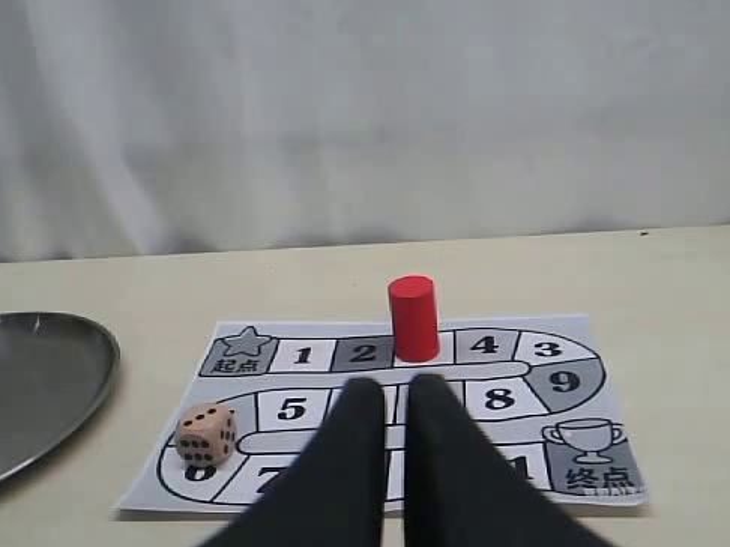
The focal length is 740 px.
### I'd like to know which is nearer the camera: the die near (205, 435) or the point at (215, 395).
That's the die near (205, 435).

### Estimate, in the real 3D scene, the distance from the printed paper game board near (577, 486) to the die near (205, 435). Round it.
About 9 in, straight-line.

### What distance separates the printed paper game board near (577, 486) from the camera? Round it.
Maybe 16 in.

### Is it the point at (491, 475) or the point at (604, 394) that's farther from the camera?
The point at (604, 394).

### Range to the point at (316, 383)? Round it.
It's roughly 21 in from the lens.

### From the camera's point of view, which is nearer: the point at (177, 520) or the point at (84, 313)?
The point at (177, 520) is the nearer one.

